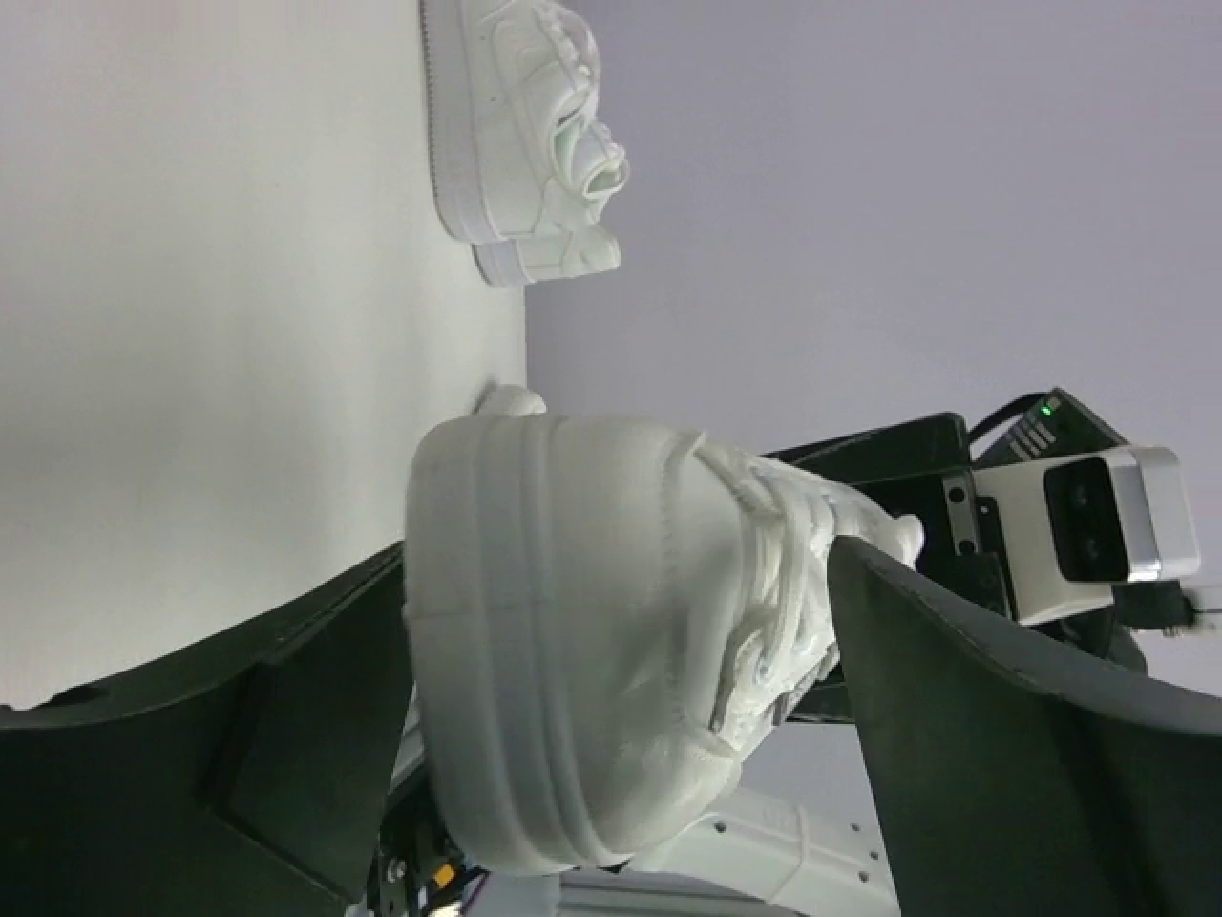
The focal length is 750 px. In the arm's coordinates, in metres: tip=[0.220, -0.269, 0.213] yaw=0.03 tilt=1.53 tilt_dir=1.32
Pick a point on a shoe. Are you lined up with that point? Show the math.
Shoe: at (617, 612)
Where the gripper would land if lowered straight down: left of the image
Offset right in the image ≈ -0.027 m (measured parallel to the ground, though from here the point appears right of the landing spot)
Offset up in the image ≈ -0.017 m
Image right, in the arm's axes = (cos(yaw), sin(yaw)) = (cos(0.03), sin(0.03)) = (1.000, 0.030)
Image up, in the arm's axes = (-sin(yaw), cos(yaw)) = (-0.030, 1.000)
Move = offset right × image right + offset up × image up = -0.027 × (1.000, 0.030) + (-0.017) × (-0.030, 1.000) = (-0.026, -0.018) m
New position = tip + move = (0.220, -0.269) + (-0.026, -0.018) = (0.194, -0.287) m
Length of the move = √((-0.026)² + (-0.018)²) = 0.032 m
Lined up (within 0.02 m)? 0.032 ≥ 0.02, so no
